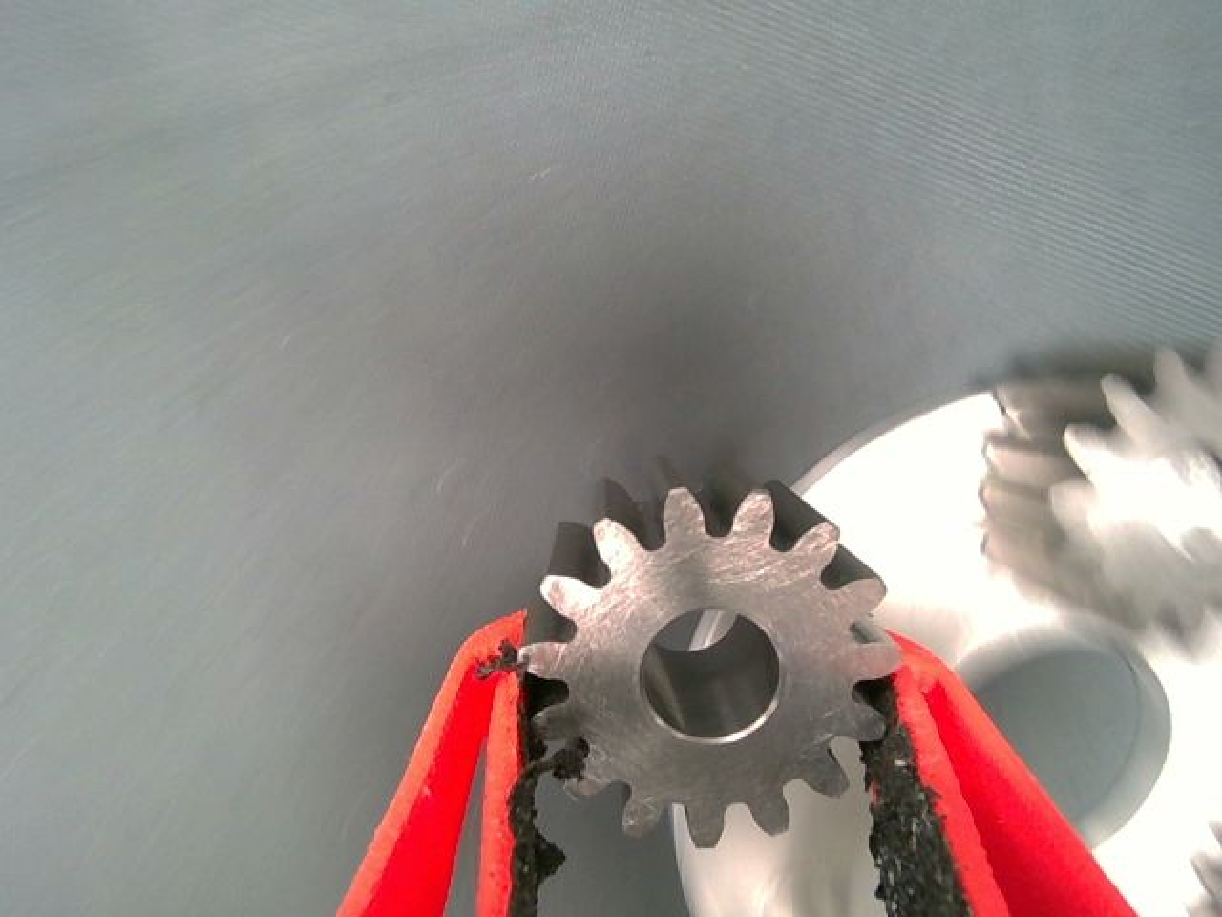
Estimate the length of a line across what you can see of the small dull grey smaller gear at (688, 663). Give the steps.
Physical span ≈ 3.9 cm
Edges: (532, 672), (898, 653)
Span in pixels = √((898 − 532)² + (672 − 653)²) = 366 px
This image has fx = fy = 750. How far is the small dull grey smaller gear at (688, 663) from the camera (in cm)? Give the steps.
Depth = focal length × physical span / span in pixels = 750 × 3.9 / 366 = 8.0 cm
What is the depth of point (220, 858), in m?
0.140
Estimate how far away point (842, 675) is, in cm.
7.9
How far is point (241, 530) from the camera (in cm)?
13.1
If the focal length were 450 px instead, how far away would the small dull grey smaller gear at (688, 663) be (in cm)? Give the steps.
Depth = focal length × physical span / span in pixels = 450 × 3.9 / 366 = 4.8 cm
